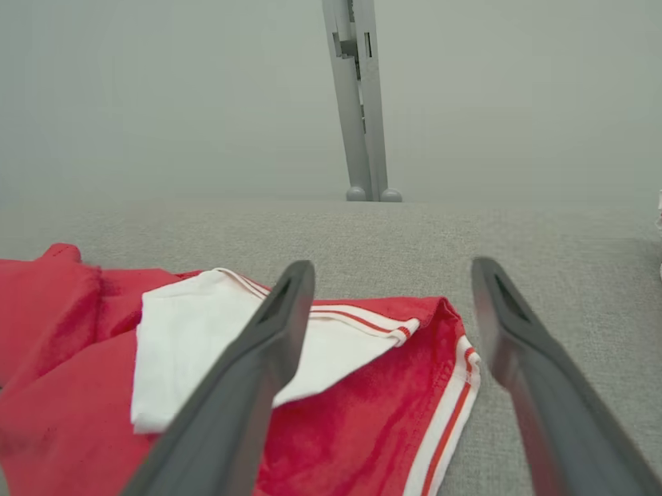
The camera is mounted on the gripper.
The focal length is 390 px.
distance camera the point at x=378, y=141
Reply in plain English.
It's roughly 26.6 inches from the lens.
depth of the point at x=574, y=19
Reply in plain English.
The camera is 18.9 inches from the point at x=574, y=19.
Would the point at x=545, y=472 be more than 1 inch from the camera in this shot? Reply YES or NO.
YES
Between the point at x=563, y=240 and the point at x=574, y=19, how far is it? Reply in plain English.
Around 14.8 inches.
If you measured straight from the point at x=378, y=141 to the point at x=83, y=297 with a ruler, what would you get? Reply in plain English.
Estimated: 20.8 inches.
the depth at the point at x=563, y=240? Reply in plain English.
That's 11.9 inches.
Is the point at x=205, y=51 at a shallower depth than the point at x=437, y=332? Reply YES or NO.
NO
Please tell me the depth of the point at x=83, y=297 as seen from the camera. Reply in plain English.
The point at x=83, y=297 sits about 10.0 inches away.
